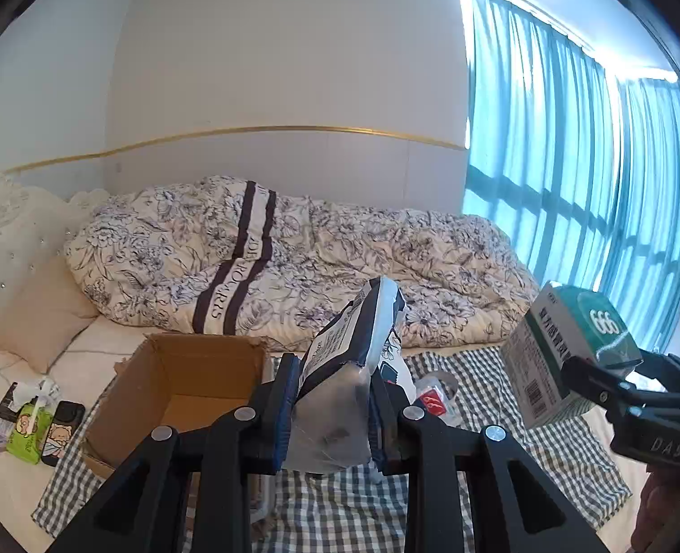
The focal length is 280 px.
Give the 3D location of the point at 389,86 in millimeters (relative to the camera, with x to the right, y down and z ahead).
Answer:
(251, -924, 1102)

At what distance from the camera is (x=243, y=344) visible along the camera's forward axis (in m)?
0.411

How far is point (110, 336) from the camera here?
1.842 feet

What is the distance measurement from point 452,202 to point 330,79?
2.853 ft

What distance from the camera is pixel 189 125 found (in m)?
1.106

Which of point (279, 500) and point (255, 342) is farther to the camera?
point (255, 342)

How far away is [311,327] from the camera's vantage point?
0.616 m

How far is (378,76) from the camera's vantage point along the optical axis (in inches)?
42.59

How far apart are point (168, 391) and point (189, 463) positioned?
485mm

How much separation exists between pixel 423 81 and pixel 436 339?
1.230 meters

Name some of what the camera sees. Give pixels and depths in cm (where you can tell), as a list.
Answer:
- checked cloth [572,463]
- floral quilt [293,257]: 91.0 cm
- green tissue pack [23,434]
- open cardboard box [189,383]: 42.8 cm
- red label [436,399]: 40.7 cm

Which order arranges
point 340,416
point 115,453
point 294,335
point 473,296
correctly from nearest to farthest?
point 340,416 < point 115,453 < point 294,335 < point 473,296

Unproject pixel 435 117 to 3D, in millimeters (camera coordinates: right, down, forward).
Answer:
(483, -797, 1165)

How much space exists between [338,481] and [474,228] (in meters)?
0.879

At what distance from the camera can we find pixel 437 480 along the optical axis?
0.156 ft

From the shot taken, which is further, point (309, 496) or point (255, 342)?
point (255, 342)

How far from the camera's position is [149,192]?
79.9cm

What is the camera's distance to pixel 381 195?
1.299 m
